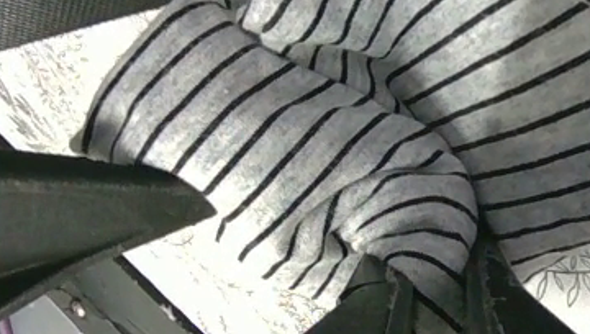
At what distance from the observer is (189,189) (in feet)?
0.436

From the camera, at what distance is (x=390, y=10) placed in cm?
11.7

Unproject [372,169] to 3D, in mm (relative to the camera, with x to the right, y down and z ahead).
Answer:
(14, 0, 123)

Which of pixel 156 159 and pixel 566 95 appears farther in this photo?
pixel 156 159

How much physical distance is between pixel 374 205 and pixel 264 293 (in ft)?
0.440

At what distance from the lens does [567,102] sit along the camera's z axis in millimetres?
103

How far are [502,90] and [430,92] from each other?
14mm

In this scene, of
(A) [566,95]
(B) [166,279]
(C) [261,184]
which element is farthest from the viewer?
(B) [166,279]

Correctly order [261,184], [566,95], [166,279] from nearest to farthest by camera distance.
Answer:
[566,95]
[261,184]
[166,279]

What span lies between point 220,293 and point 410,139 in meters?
0.173

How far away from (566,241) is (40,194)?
87mm

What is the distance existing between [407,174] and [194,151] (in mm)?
39

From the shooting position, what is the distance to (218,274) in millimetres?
269

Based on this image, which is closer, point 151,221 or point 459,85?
point 459,85

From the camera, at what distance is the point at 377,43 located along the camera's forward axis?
0.405ft

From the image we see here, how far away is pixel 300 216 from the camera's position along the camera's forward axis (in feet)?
0.424

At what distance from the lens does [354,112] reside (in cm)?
12.5

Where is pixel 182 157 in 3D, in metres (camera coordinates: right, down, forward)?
(-0.019, -0.002, 0.134)

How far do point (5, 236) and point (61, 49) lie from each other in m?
0.148

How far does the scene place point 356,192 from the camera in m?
0.124

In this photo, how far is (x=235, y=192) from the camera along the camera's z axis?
132 mm

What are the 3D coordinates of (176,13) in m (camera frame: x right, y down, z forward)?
(-0.021, -0.029, 0.139)
